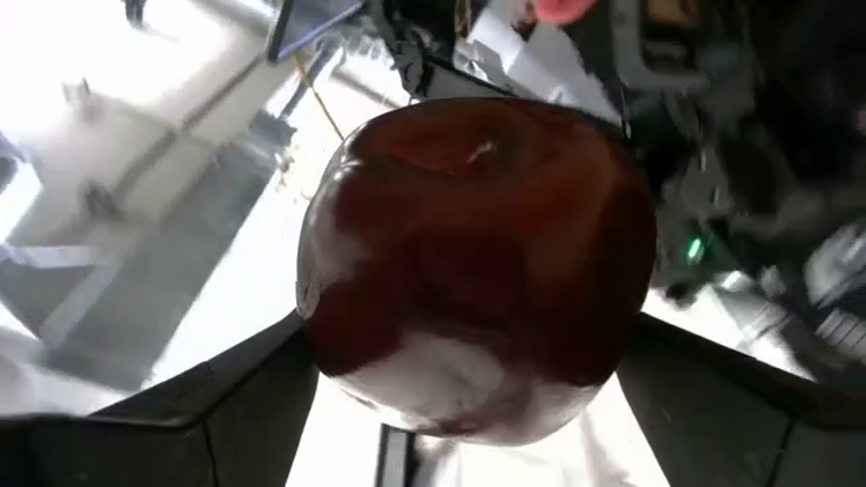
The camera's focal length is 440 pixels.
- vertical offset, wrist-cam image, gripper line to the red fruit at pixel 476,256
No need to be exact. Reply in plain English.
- In the gripper frame, the vertical correction needed to align with the red fruit at pixel 476,256 is 1 in up.
